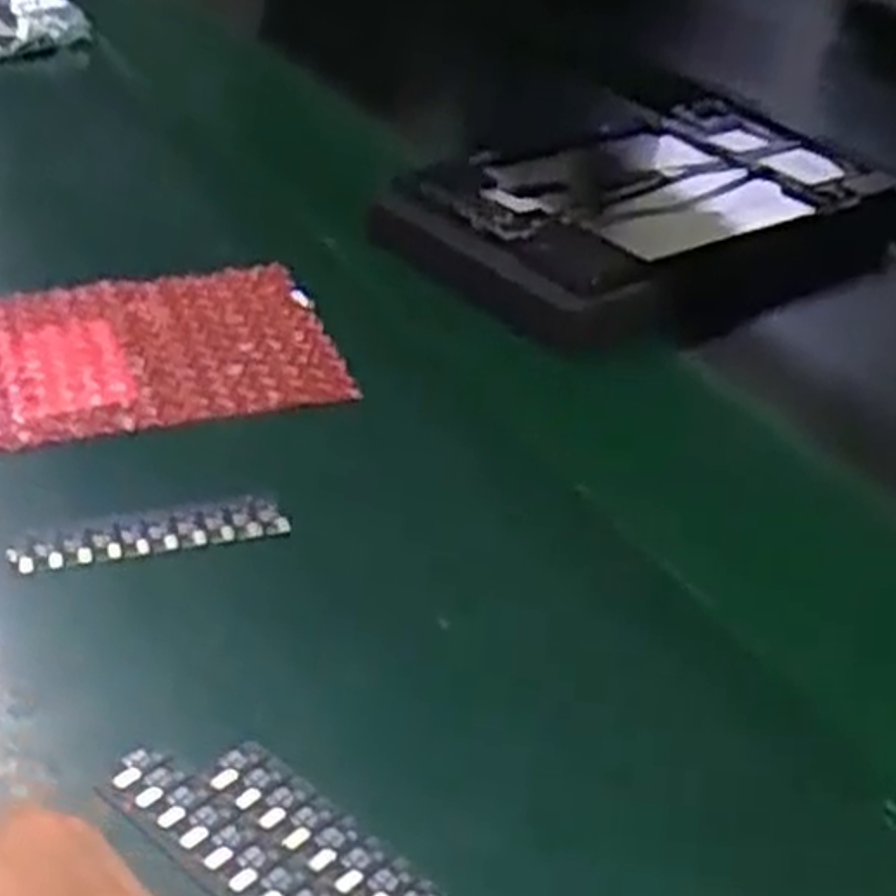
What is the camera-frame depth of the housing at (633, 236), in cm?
72.6
